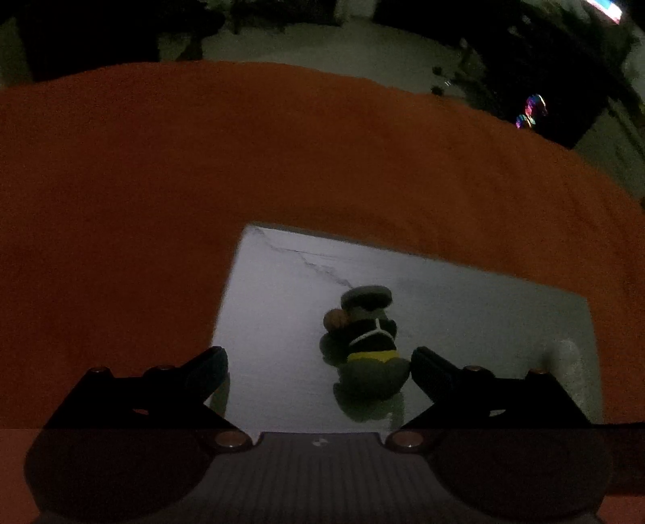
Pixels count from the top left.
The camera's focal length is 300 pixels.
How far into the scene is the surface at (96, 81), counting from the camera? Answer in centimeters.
35.3 centimeters.
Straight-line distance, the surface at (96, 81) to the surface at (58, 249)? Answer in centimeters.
39.4 centimeters.
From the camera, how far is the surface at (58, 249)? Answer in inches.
8.4 inches.
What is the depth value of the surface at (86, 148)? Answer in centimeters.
27.5 centimeters.
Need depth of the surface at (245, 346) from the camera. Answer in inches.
7.4 inches.
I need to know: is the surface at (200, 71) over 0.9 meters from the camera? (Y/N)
N.
